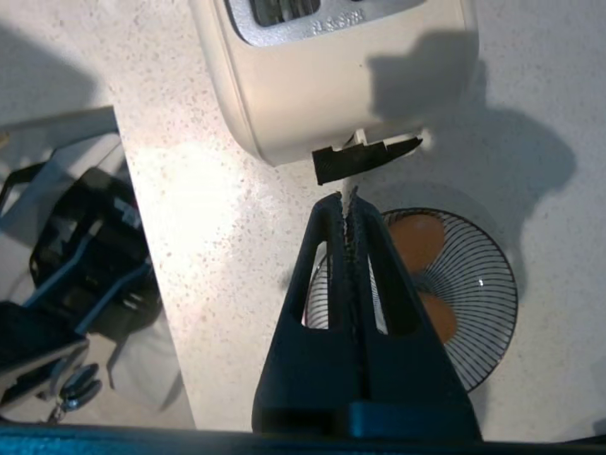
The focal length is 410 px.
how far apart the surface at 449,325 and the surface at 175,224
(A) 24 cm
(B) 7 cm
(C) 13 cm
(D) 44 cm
A
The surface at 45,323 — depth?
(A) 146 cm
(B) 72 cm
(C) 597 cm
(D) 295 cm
B
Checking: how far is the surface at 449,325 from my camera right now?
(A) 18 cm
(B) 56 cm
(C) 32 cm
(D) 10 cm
C
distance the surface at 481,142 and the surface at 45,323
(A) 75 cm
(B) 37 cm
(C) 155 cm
A
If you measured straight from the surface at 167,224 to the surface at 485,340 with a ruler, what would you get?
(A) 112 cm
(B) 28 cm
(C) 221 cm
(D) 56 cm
B
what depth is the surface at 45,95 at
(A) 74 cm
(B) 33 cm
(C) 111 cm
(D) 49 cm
B
